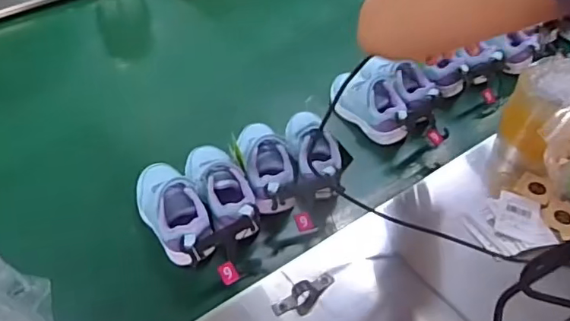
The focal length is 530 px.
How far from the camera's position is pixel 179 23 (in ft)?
3.32

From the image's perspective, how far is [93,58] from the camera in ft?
3.09

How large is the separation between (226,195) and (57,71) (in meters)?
0.47

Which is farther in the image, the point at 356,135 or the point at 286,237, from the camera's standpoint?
the point at 356,135

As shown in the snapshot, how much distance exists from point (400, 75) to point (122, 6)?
0.57 meters

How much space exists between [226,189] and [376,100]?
0.28 meters

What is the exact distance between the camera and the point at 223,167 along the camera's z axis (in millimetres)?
674

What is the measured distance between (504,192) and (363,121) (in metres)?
0.22

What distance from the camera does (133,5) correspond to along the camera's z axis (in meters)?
1.05

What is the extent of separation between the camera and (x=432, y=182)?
47.24 inches

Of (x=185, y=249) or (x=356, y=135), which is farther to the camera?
(x=356, y=135)

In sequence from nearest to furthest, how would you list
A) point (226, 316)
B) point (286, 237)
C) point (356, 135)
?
1. point (226, 316)
2. point (286, 237)
3. point (356, 135)

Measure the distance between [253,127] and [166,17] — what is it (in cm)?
38.7

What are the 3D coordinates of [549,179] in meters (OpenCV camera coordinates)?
(0.358, 0.025, 0.712)

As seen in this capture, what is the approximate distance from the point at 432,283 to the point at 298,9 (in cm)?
62.9

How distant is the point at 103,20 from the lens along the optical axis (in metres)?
1.01

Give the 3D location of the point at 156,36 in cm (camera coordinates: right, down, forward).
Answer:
(-24.1, -23.4, 98.7)

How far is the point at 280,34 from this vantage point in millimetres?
984

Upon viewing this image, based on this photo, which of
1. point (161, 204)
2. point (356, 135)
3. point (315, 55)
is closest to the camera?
point (161, 204)

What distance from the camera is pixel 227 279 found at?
59.7cm

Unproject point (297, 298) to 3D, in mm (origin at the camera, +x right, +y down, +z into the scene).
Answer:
(14, 154, 585)

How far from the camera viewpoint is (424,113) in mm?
788

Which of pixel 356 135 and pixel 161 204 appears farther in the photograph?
pixel 356 135
